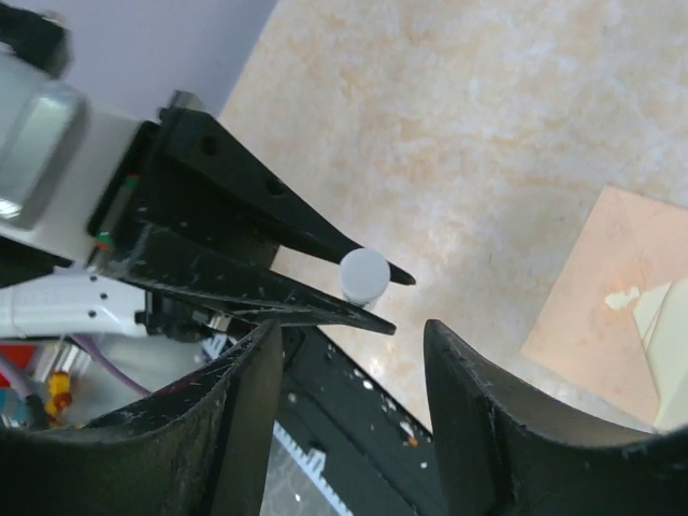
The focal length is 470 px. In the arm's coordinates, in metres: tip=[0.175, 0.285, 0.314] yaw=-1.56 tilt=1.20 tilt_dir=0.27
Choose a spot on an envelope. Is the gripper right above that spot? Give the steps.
Envelope: pixel (663, 327)
Going straight down, the gripper lands at: (548, 360)
Offset right in the image ≈ 0.087 m
Offset up in the image ≈ 0.022 m
Image right, in the arm's axes = (cos(yaw), sin(yaw)) = (cos(-1.56), sin(-1.56)) = (0.011, -1.000)
Image up, in the arm's axes = (-sin(yaw), cos(yaw)) = (1.000, 0.011)
Move = offset right · image right + offset up · image up = 0.087 · (0.011, -1.000) + 0.022 · (1.000, 0.011) = (0.023, -0.087) m
Goal = tip + move = (0.175, 0.285) + (0.023, -0.087) = (0.198, 0.198) m
Distance to move = √(0.023² + (-0.087)²) = 0.090 m
Lined up (within 0.02 m)? 0.090 ≥ 0.02, so no
